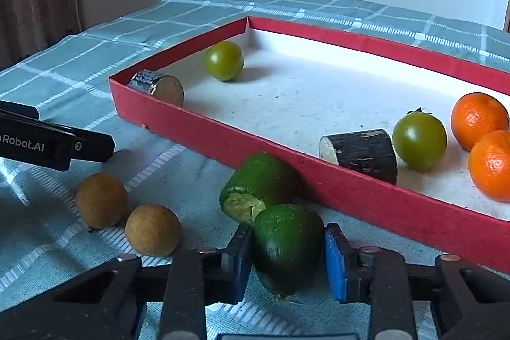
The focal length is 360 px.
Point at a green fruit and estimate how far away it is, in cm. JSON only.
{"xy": [287, 231], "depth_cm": 12.9}
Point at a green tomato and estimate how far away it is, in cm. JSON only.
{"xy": [419, 137], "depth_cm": 20.7}
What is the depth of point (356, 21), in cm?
49.3
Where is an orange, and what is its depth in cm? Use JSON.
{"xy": [503, 163], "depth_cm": 18.1}
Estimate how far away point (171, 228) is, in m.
0.158
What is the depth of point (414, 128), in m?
0.209
